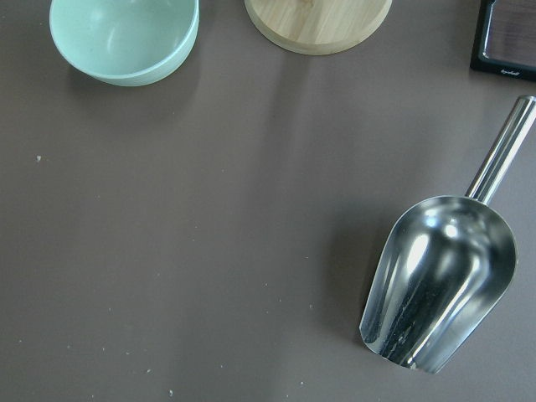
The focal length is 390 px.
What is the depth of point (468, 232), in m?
0.313
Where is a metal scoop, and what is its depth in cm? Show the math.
Position in the image: (440, 286)
Endpoints: (425, 199), (513, 274)
Size in pixels = sqrt((513 - 425)^2 + (274 - 199)^2) = 116 px
Actual size ≈ 8.7 cm
Distance = focal length * actual size / size in pixels = 390 * 8.7 / 116 = 29.2 cm
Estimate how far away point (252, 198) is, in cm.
36.1
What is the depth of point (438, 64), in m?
0.373
